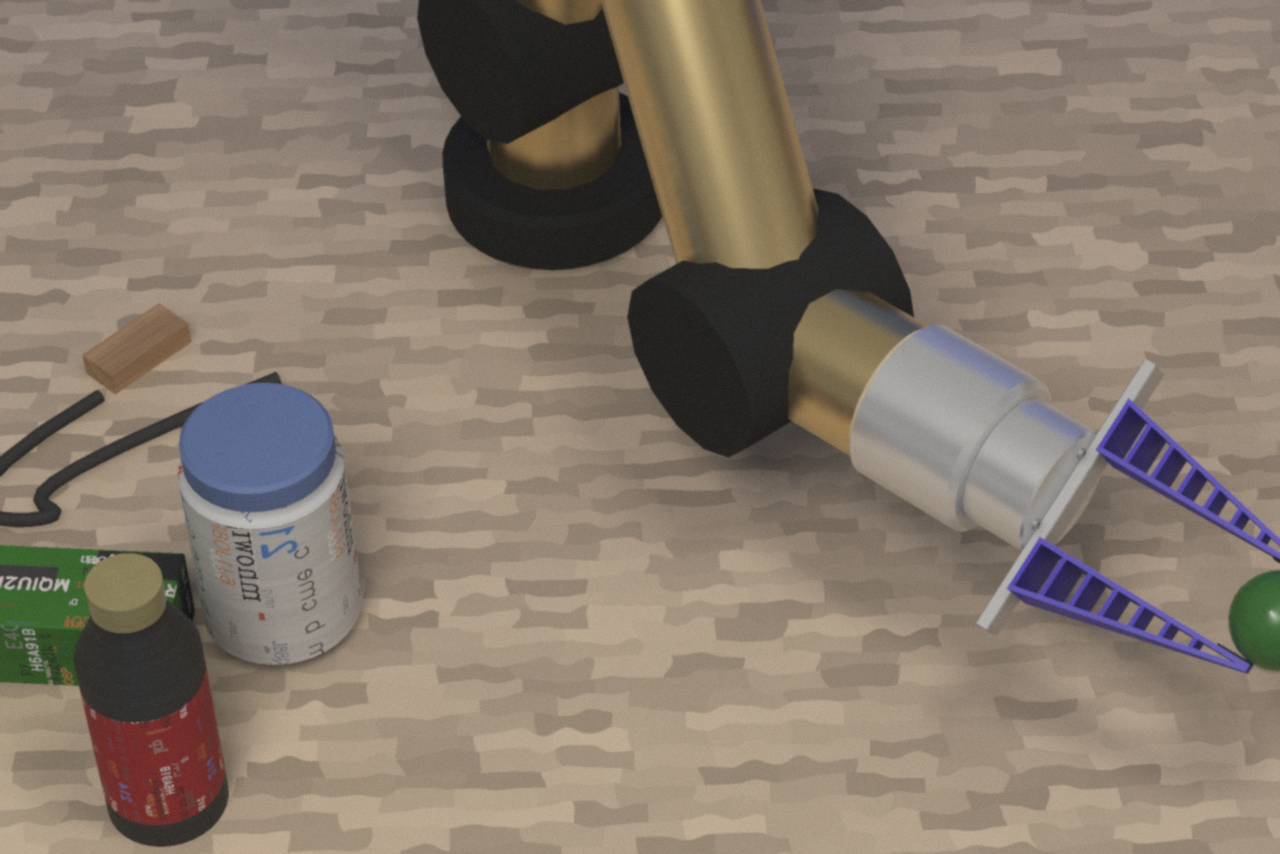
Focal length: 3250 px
Input: Is the spot at pixel (1115, 437) nearer the camera than the block at (137, 348) is? Answer yes or no.
Output: yes
Input: Depth reading at the bottle at (149, 707)?
Output: roughly 1.28 m
Input: Work out how far the spot at pixel (648, 119) is from the block at (137, 348).
Output: roughly 0.31 m
Input: Which one is closer to the lens, the spot at pixel (1167, 133) or the spot at pixel (490, 746), in this image?
Output: the spot at pixel (490, 746)
Input: Ranking the jar at (269, 523) and the spot at pixel (886, 223) by distance from the camera, which comes out farther?
Output: the spot at pixel (886, 223)
